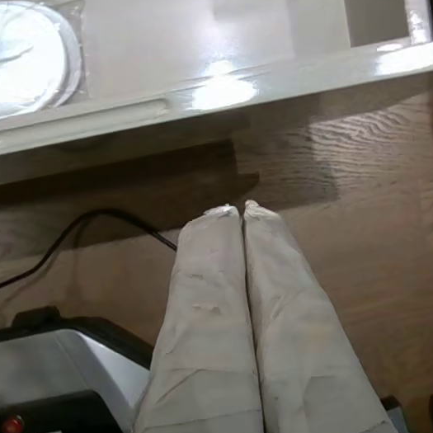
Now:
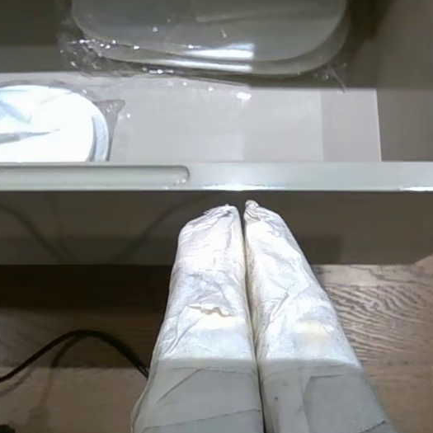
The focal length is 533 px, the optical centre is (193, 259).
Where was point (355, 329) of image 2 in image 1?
[343, 159]
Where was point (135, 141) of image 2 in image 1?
[104, 42]
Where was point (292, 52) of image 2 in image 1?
out of view
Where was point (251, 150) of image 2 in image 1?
[217, 28]
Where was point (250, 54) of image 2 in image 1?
out of view
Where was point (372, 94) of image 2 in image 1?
out of view
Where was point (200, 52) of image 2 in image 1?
out of view
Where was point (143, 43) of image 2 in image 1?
out of view
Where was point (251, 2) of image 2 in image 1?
out of view
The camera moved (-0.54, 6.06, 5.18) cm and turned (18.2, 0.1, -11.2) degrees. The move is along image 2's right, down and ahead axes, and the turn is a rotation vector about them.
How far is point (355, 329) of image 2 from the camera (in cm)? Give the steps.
Same point in image 1: (343, 159)
Lens distortion: small
With the camera's turn undone = (343, 159) rotated by (-18.2, -0.1, 11.2) degrees = (342, 360)
Shift in y = 360 - 329 = 31 px
Pixels from centre = 360 - 259 = 101 px
Depth = (focal length * move down - pixels from centre * move ahead) / shift = (533 * 6.06 - 101 * 5.18) / 31 = (3229.98 - 523.18) / 31 = 2706.8 / 31 = 87.3 cm
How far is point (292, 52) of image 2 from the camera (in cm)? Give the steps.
Same point in image 1: out of view, so can't triangulate
Estimated depth ≈ 51.0 cm
